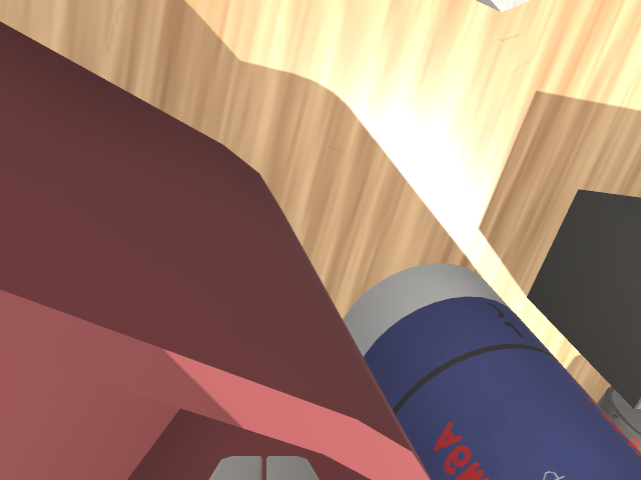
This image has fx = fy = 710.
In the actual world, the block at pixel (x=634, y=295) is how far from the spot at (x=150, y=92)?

11.4 cm

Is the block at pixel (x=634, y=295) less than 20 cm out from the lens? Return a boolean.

True

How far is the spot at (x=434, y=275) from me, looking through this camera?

17.4 cm

